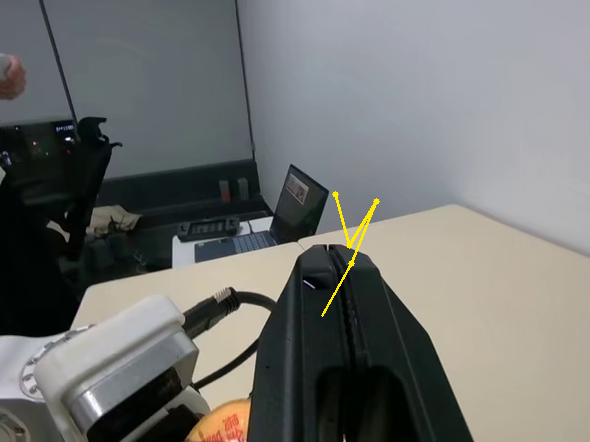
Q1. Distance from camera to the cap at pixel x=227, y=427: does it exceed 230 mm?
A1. no

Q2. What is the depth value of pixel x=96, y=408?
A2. It's about 96 mm away.

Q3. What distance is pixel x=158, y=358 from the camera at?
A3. Around 110 mm.

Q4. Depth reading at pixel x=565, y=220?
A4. That's 619 mm.

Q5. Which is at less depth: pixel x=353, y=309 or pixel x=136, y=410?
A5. Pixel x=353, y=309 is in front.

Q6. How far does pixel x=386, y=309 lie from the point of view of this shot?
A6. Around 68 mm.

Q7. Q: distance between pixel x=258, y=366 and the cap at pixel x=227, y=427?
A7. approx 67 mm

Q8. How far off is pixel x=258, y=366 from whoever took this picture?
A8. 63 mm from the camera.

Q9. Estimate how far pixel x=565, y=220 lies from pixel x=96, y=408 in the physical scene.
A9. About 749 mm.

